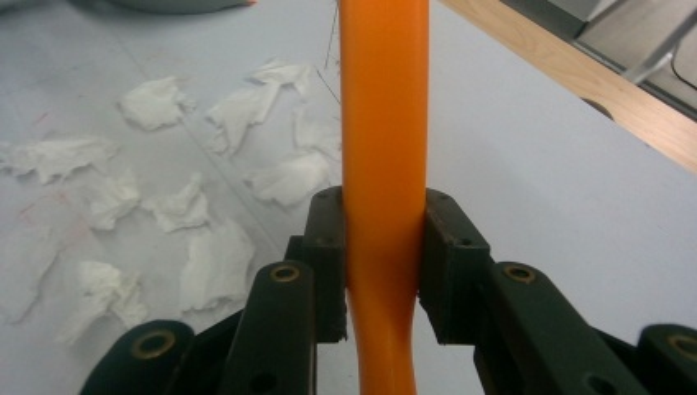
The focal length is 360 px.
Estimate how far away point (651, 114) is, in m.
0.35
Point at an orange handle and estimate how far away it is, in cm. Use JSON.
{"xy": [383, 23], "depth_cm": 7.9}
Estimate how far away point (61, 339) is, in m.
0.19
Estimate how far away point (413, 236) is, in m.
0.09
